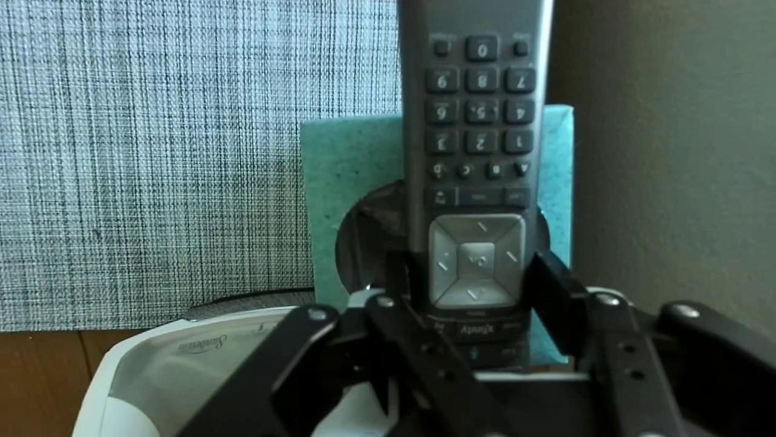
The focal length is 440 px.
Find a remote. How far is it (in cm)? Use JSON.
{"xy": [473, 43], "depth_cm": 13.4}
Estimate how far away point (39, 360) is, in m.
0.32
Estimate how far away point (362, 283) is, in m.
0.19
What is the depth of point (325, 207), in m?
0.19
